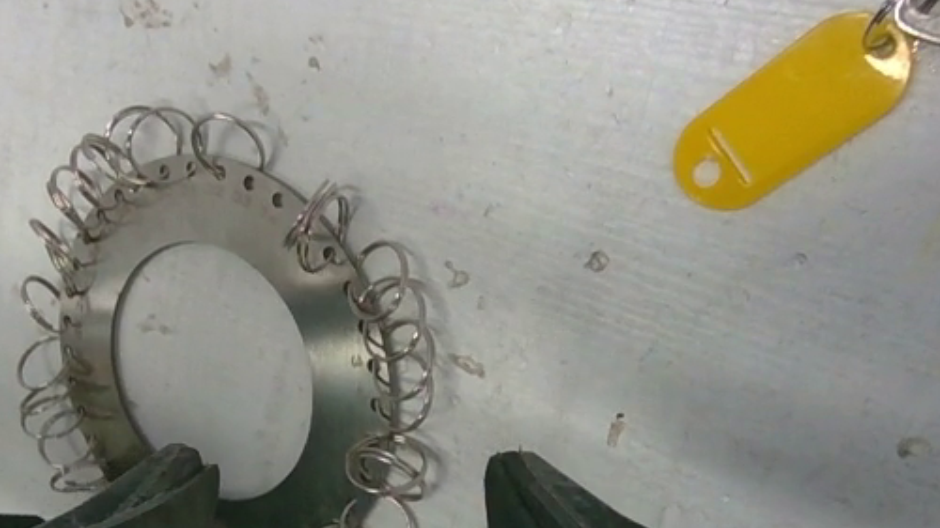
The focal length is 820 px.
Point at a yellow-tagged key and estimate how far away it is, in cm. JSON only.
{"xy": [830, 85], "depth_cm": 16.3}
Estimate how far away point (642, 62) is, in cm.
18.2
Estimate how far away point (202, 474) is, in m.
0.139
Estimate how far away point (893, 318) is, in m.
0.168
